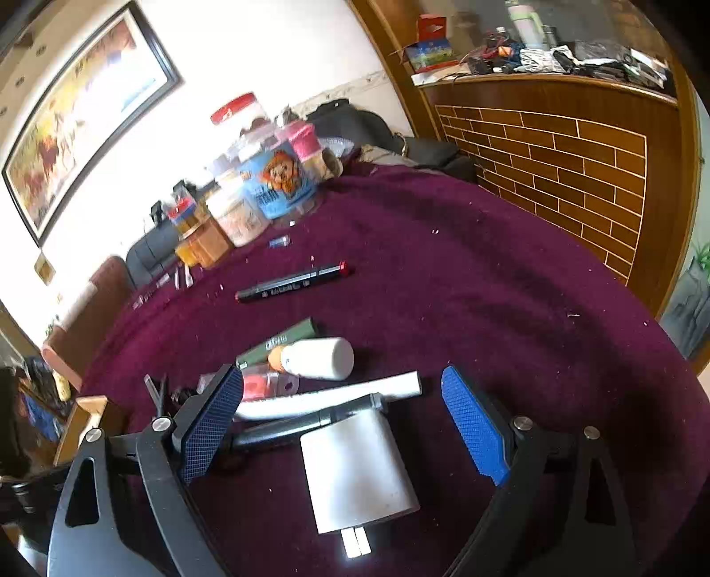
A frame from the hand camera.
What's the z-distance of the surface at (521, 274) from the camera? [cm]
16.0
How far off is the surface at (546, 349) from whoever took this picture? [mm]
123
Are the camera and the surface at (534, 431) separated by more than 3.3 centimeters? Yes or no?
yes
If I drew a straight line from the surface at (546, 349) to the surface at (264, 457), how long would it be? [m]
0.191
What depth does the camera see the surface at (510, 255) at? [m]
0.172
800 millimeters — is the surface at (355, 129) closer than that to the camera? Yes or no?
no
